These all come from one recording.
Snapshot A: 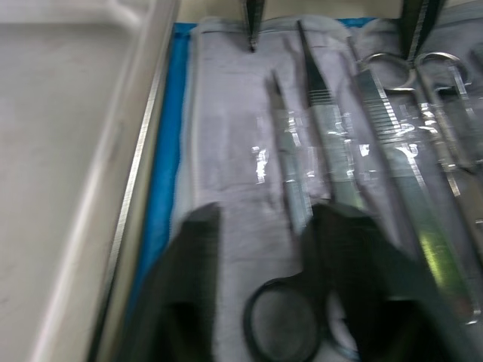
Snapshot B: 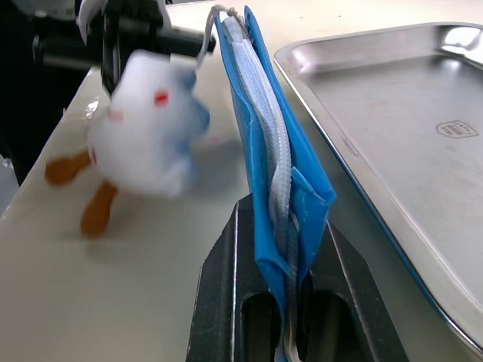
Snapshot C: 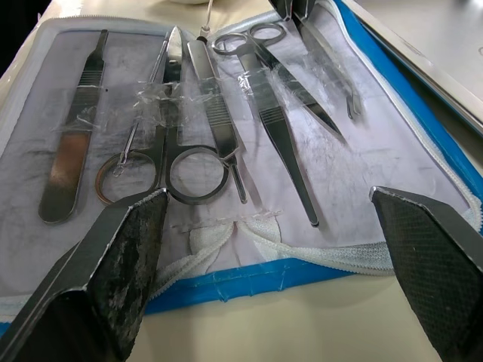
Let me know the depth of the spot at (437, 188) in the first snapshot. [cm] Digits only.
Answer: 11.3
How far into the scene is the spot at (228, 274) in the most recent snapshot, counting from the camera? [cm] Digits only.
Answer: 9.2
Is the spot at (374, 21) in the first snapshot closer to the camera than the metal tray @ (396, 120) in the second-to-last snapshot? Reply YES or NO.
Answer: YES.
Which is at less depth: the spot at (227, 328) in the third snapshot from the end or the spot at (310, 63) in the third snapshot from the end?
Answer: spot at (227, 328) in the third snapshot from the end
